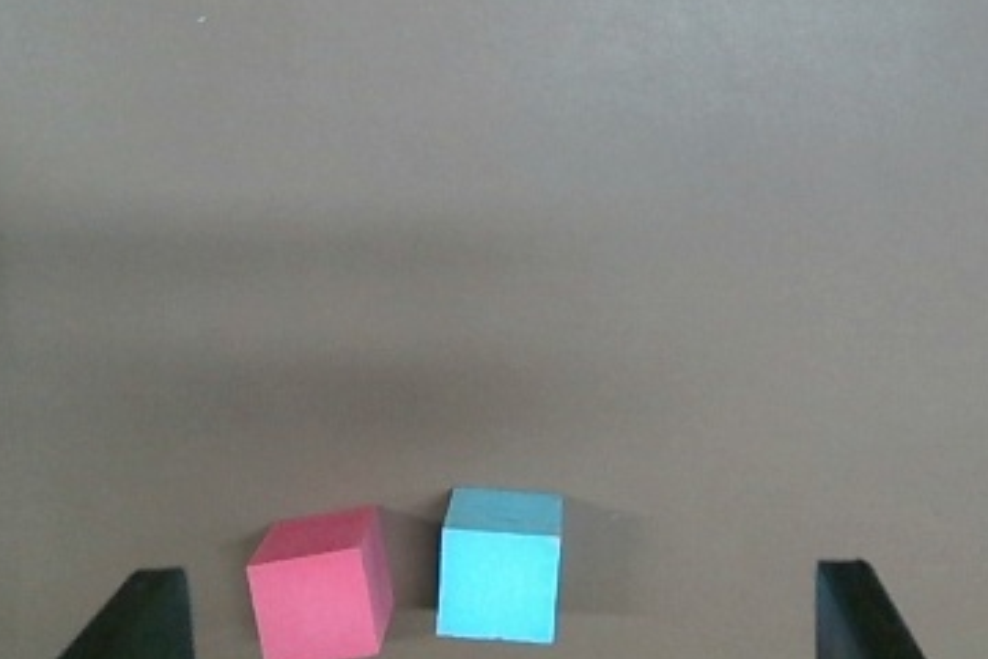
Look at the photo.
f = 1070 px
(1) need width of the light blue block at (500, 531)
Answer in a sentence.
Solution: The physical width of the light blue block at (500, 531) comes out to 59 mm.
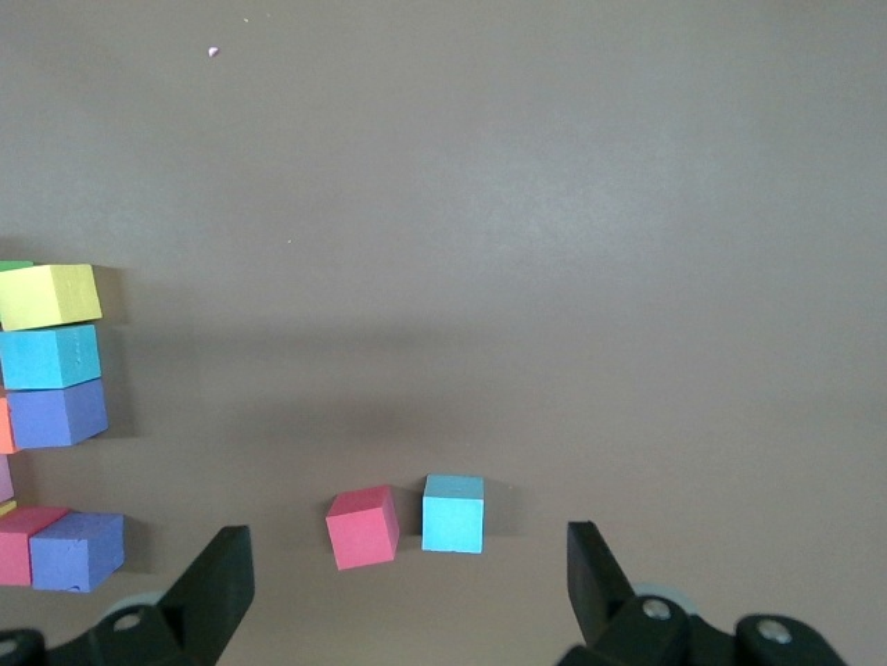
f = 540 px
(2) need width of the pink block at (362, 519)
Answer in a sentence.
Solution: The physical width of the pink block at (362, 519) comes out to 70 mm.
